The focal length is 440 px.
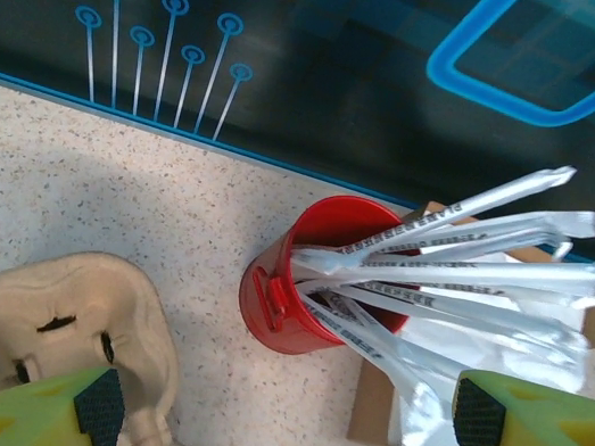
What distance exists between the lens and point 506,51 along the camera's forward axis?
28.9cm

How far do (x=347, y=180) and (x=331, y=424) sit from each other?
227 millimetres

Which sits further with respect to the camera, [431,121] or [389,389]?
[431,121]

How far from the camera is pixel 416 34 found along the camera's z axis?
0.284m

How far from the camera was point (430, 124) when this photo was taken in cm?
36.2

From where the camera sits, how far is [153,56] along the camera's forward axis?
1.067ft

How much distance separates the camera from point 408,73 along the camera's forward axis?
0.314m

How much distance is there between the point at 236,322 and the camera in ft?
1.154

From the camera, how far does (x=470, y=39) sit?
0.930ft

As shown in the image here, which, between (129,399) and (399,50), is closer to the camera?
(129,399)

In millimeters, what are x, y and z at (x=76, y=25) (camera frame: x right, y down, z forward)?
(-156, -139, 306)

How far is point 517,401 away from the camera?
0.245 ft

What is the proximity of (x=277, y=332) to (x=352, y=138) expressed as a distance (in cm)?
18.8

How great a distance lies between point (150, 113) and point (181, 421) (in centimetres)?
25.6

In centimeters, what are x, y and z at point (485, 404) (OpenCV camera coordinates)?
(3.4, 3.3, 8.0)

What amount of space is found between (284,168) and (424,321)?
18.3 cm

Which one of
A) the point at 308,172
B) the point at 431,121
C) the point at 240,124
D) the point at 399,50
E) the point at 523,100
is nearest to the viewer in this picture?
the point at 399,50

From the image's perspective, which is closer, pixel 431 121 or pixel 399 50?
pixel 399 50

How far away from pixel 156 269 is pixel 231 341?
82 millimetres

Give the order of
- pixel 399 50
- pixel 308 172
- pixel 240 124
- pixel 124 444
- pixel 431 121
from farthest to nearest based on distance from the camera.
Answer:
pixel 308 172 > pixel 240 124 > pixel 431 121 > pixel 399 50 > pixel 124 444

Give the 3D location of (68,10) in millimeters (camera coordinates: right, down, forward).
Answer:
(-156, -145, 295)

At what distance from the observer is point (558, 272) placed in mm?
225

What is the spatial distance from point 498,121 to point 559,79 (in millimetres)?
52
